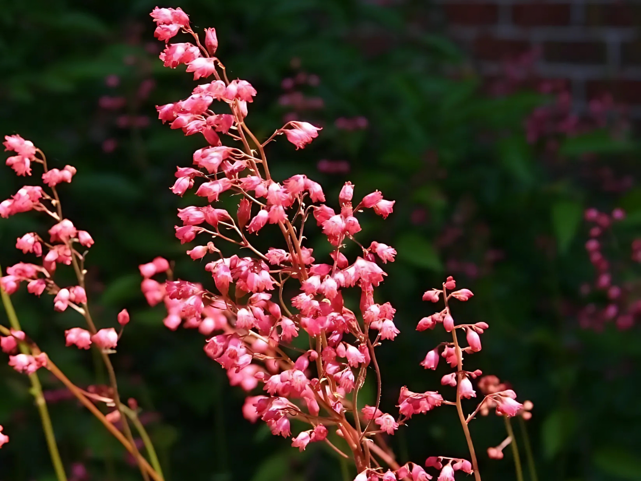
[request] From the image, estimate how long the red brick at pixel (575, 52) really is. (in feet) Number only.
[reply] 0.6
[request] At what distance from the camera does the red brick at pixel (575, 52) appear, in feet? Number only.
[reply] 12.6
